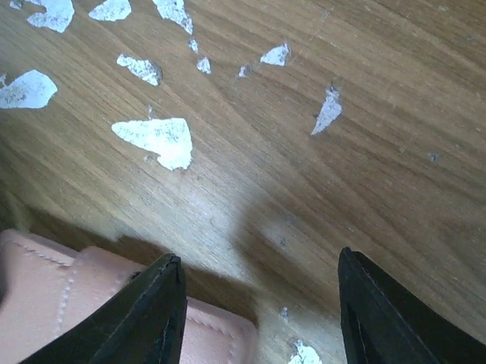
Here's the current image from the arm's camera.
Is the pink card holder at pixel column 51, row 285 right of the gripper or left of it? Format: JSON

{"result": "left"}

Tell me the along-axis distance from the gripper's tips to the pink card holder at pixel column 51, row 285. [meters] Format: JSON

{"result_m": 0.017}

